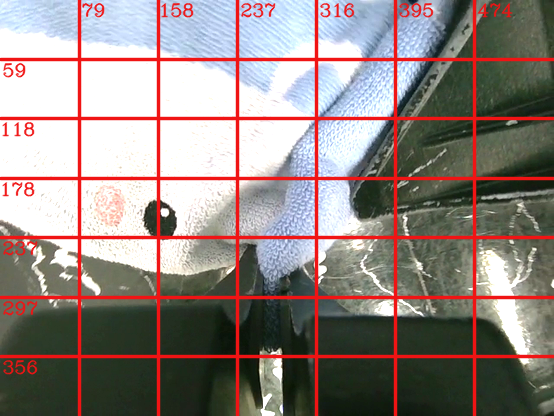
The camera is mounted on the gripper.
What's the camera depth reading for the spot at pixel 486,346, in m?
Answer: Approx. 0.031 m.
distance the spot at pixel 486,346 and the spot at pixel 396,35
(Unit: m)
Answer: Approx. 0.105 m.
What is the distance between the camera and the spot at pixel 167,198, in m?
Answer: Approx. 0.128 m.
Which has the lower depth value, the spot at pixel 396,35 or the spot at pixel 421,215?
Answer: The spot at pixel 396,35.
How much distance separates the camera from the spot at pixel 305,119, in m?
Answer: Approx. 0.114 m.
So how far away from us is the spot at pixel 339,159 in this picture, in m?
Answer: Approx. 0.114 m.
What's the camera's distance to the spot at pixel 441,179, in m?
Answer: Approx. 0.109 m.
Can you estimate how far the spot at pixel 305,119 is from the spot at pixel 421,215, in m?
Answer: Approx. 0.078 m.
